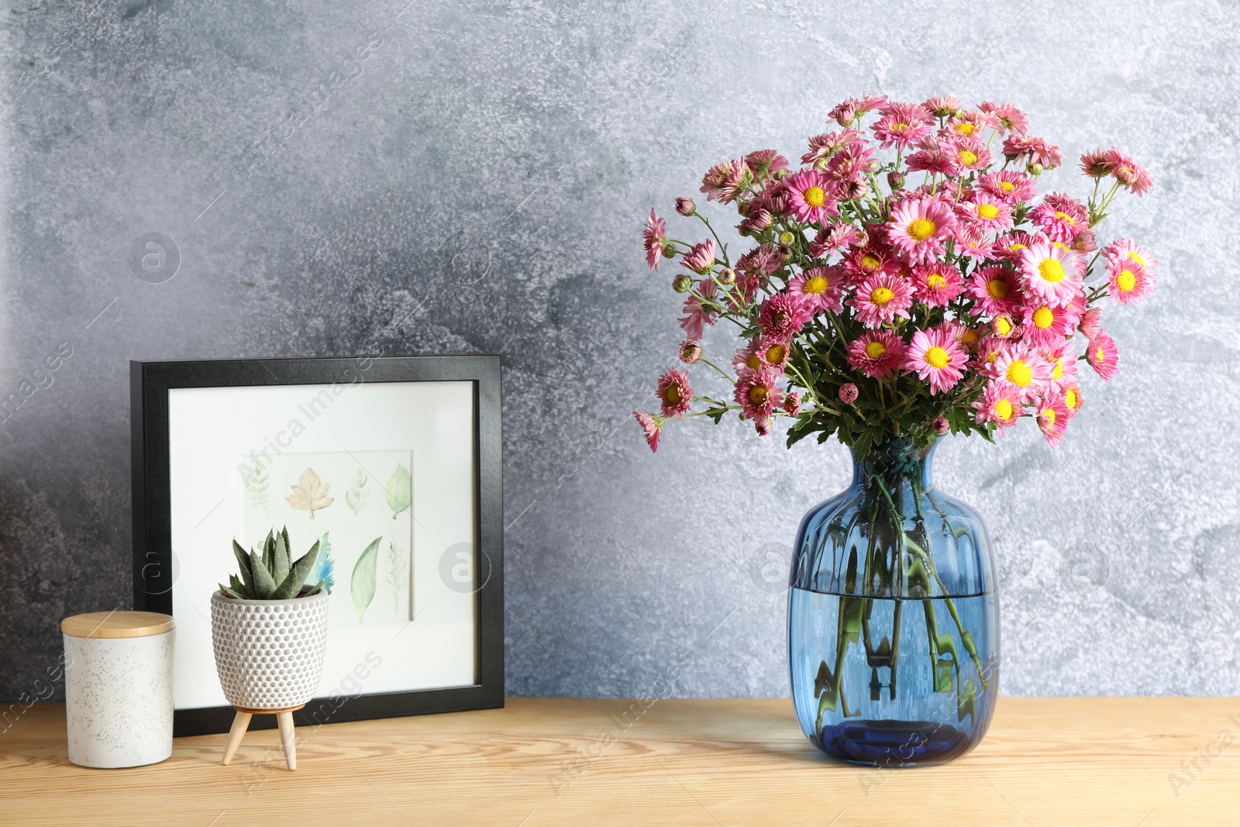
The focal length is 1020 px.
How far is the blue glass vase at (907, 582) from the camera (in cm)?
81.7
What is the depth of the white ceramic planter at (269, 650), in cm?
81.0
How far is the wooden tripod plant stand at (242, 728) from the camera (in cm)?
82.3
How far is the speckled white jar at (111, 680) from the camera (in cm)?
80.9
